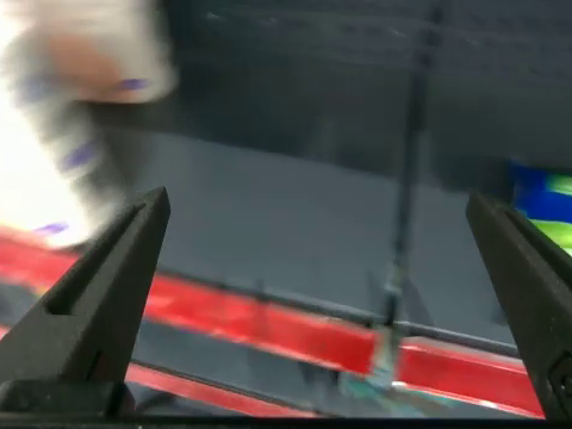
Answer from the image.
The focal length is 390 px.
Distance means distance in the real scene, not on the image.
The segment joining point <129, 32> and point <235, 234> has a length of 225 millimetres.
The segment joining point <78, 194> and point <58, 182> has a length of 20 millimetres.
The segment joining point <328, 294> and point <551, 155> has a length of 247 millimetres.
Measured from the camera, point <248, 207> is 334 millimetres away.
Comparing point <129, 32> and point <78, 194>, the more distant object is point <129, 32>.
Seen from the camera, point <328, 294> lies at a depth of 286 millimetres.
